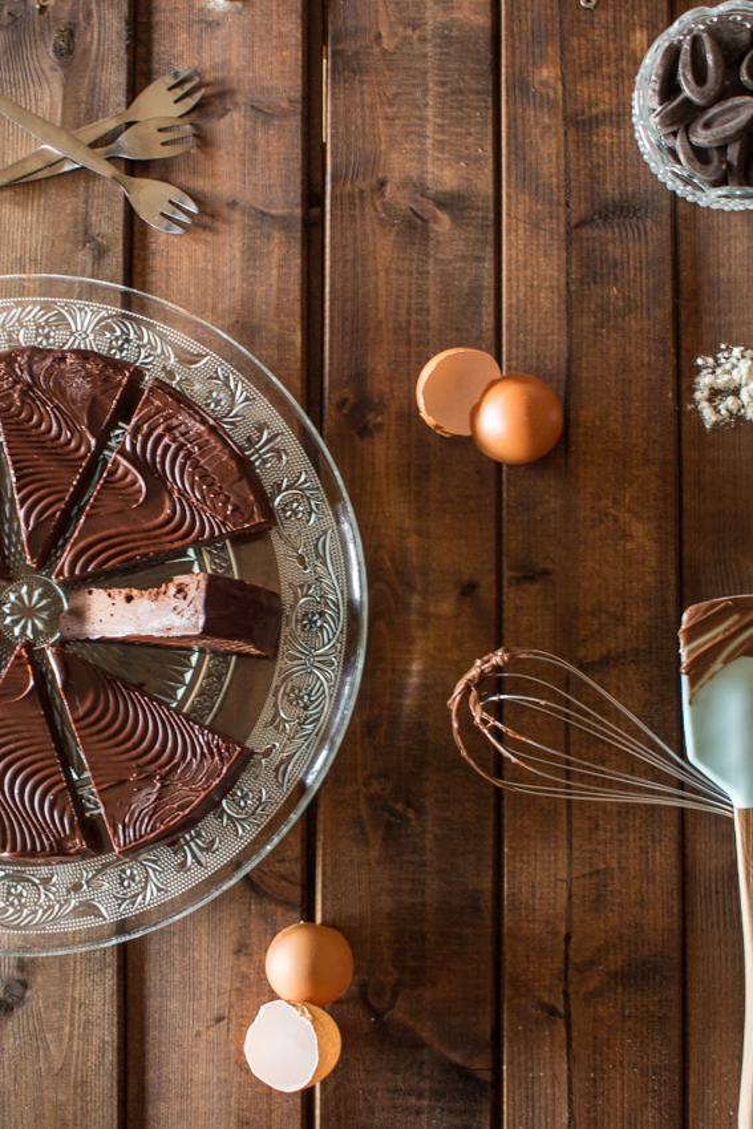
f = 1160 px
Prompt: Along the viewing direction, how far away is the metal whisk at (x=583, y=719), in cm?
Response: 56.9 centimetres

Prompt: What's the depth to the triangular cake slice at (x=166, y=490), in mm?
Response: 564 millimetres

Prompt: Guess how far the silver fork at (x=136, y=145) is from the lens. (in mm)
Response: 588 millimetres

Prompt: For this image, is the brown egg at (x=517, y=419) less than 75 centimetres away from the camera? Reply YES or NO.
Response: YES

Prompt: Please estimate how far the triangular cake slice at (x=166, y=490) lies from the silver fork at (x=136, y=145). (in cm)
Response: 17.9 centimetres

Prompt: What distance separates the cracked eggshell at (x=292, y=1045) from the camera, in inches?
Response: 20.8 inches

